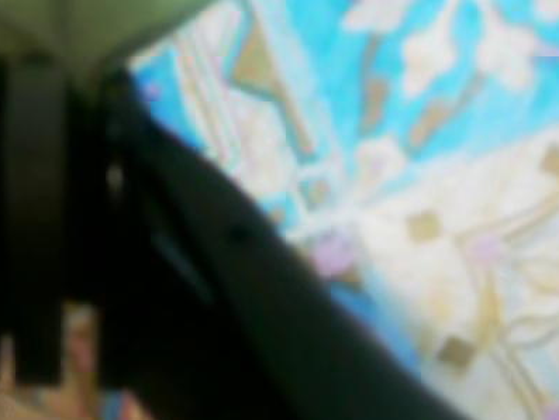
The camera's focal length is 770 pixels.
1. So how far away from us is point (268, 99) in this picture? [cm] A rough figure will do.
21 centimetres
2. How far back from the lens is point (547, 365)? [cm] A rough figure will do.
22 centimetres
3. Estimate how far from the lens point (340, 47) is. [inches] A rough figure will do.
8 inches
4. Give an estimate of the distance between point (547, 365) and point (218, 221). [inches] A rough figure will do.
6 inches
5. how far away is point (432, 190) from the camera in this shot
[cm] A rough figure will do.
21 centimetres
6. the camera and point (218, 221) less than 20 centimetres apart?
yes
